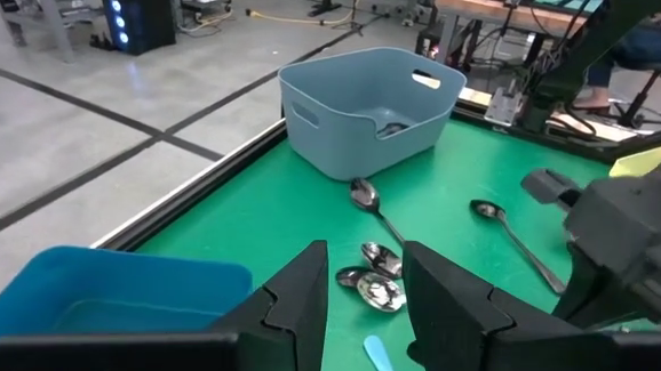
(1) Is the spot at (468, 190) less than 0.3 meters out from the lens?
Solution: no
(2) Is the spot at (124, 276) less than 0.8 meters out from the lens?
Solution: yes
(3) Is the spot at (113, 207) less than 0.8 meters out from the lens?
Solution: no
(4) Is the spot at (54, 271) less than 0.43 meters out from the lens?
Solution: yes
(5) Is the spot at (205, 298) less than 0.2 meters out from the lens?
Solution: no
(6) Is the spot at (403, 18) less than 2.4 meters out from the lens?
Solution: no
